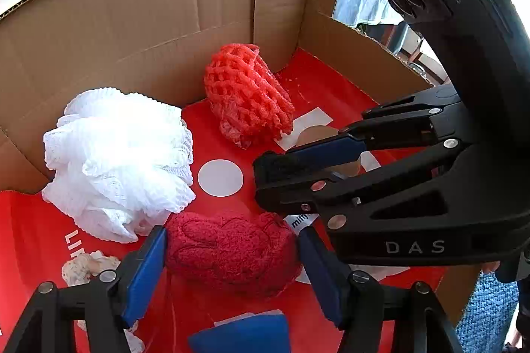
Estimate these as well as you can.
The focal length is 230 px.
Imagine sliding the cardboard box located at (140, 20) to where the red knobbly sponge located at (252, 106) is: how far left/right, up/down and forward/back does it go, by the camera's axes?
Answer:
2.8 inches to the right, then 2.0 inches down, then 1.4 inches forward
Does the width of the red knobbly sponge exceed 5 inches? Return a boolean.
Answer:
false
